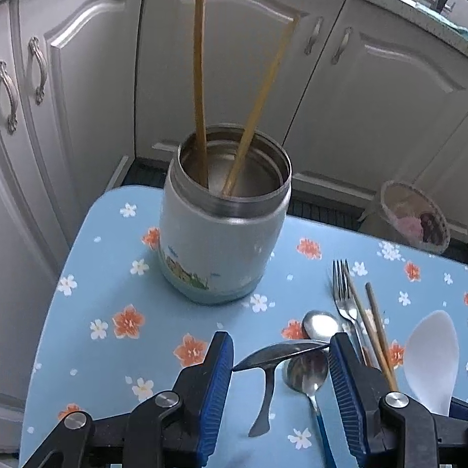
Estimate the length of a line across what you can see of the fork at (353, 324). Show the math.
Physical size ≈ 10.2 cm
Endpoints: (332, 269), (367, 359)
Size in the image = √((367 − 332)² + (359 − 269)²) = 97 px
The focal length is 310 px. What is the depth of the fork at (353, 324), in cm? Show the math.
Depth = focal length × physical size / size in the image = 310 × 10.2 / 97 = 32.6 cm
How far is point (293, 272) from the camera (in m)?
0.330
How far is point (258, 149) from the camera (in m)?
0.227
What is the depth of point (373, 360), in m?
0.300
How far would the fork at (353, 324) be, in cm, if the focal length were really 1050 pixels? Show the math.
Depth = focal length × physical size / size in the image = 1050 × 10.2 / 97 = 110.4 cm
